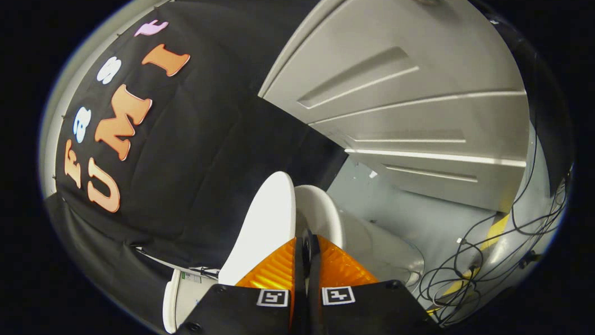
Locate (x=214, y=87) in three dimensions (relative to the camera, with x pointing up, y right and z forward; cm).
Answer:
(51.8, -48.6, 86.8)

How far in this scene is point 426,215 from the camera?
21.76 inches

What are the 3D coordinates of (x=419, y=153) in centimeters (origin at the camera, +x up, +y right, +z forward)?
(2.7, 21.4, 26.5)

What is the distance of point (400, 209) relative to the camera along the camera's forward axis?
69.0 centimetres

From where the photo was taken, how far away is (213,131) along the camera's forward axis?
0.946m

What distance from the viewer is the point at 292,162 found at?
1.217 m

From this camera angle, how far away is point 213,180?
1.030 meters

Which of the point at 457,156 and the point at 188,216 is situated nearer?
the point at 457,156

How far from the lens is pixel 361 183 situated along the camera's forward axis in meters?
1.035

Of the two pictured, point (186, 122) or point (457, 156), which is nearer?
point (457, 156)

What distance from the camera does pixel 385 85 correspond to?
151mm

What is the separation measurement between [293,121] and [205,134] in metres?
0.562

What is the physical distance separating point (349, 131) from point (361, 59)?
0.779 ft

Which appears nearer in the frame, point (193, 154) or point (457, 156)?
point (457, 156)

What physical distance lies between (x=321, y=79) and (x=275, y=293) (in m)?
0.242

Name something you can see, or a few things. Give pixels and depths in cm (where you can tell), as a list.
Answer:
- pale floor (435, 226): 48.8 cm
- black cloth wall (194, 141): 91.5 cm
- pale panelled wall (407, 103): 15.8 cm
- small square black-and-white marker (271, 297)
- toilet lid (264, 226)
- yellow strip (494, 232)

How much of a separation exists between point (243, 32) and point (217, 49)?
0.219 meters

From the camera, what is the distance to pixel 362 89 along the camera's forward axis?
0.182 metres
